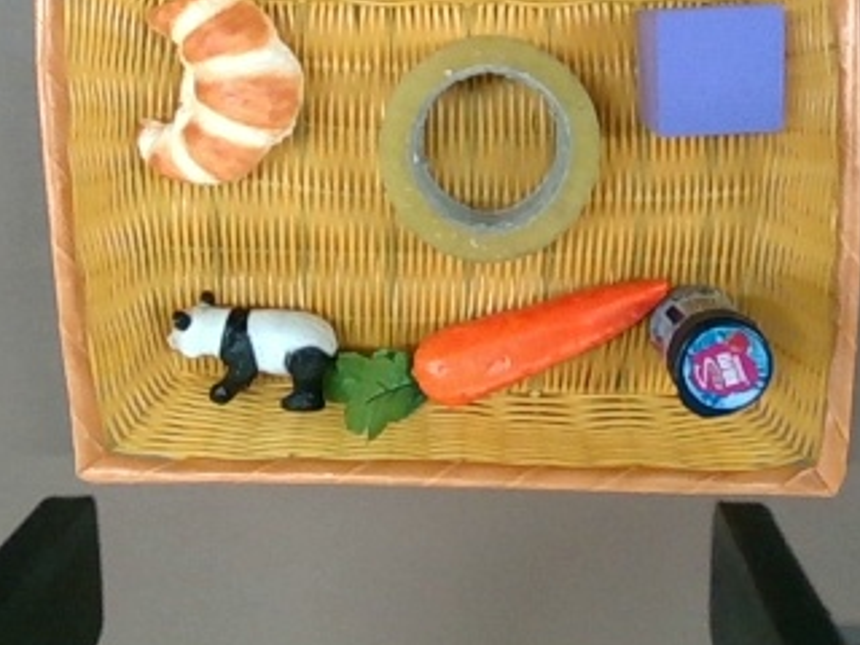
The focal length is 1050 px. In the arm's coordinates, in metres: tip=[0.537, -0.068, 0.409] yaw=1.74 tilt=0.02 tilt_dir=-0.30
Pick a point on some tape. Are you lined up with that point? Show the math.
Tape: pixel (466, 232)
Where the gripper would land: (458, 216)
Gap right in the picture ≈ 0.005 m
Gap up in the picture ≈ -0.007 m
Picture right, in the arm's axes = (cos(yaw), sin(yaw)) = (cos(1.74), sin(1.74)) = (-0.168, 0.986)
Picture up, in the arm's axes = (-sin(yaw), cos(yaw)) = (-0.986, -0.168)
Move = gap right × picture right + gap up × picture up = 0.005 × (-0.168, 0.986) + (-0.007) × (-0.986, -0.168) = (0.006, 0.006) m
New position = tip + move = (0.537, -0.068) + (0.006, 0.006) = (0.543, -0.062) m
Length of the move = √(0.006² + 0.006²) = 0.008 m
Lined up (within 0.02 m)? 0.008 < 0.02, so yes
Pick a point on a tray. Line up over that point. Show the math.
Tray: pixel (745, 213)
Where the gripper would land: (458, 216)
Gap right in the picture ≈ 0.156 m
Gap up in the picture ≈ -0.006 m
Picture right, in the arm's axes = (cos(yaw), sin(yaw)) = (cos(1.74), sin(1.74)) = (-0.168, 0.986)
Picture up, in the arm's axes = (-sin(yaw), cos(yaw)) = (-0.986, -0.168)
Move = gap right × picture right + gap up × picture up = 0.156 × (-0.168, 0.986) + (-0.006) × (-0.986, -0.168) = (-0.020, 0.155) m
New position = tip + move = (0.537, -0.068) + (-0.020, 0.155) = (0.517, 0.087) m
Length of the move = √((-0.020)² + 0.155²) = 0.156 m
Lined up to begin with (within 0.02 m)? 0.156 ≥ 0.02, so no
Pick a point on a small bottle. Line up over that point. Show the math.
Small bottle: pixel (716, 353)
Where the gripper would land: (458, 216)
Gap right in the picture ≈ 0.122 m
Gap up in the picture ≈ -0.061 m
Picture right, in the arm's axes = (cos(yaw), sin(yaw)) = (cos(1.74), sin(1.74)) = (-0.168, 0.986)
Picture up, in the arm's axes = (-sin(yaw), cos(yaw)) = (-0.986, -0.168)
Move = gap right × picture right + gap up × picture up = 0.122 × (-0.168, 0.986) + (-0.061) × (-0.986, -0.168) = (0.040, 0.131) m
New position = tip + move = (0.537, -0.068) + (0.040, 0.131) = (0.577, 0.063) m
Length of the move = √(0.040² + 0.131²) = 0.137 m
Lined up to begin with (within 0.02 m)? 0.137 ≥ 0.02, so no
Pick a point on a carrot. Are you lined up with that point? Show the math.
Carrot: pixel (466, 361)
Where the gripper would land: (458, 216)
Gap right in the picture ≈ 0.003 m
Gap up in the picture ≈ -0.079 m
Picture right, in the arm's axes = (cos(yaw), sin(yaw)) = (cos(1.74), sin(1.74)) = (-0.168, 0.986)
Picture up, in the arm's axes = (-sin(yaw), cos(yaw)) = (-0.986, -0.168)
Move = gap right × picture right + gap up × picture up = 0.003 × (-0.168, 0.986) + (-0.079) × (-0.986, -0.168) = (0.077, 0.016) m
New position = tip + move = (0.537, -0.068) + (0.077, 0.016) = (0.614, -0.052) m
Length of the move = √(0.077² + 0.016²) = 0.079 m
Lined up (within 0.02 m)? 0.079 ≥ 0.02, so no
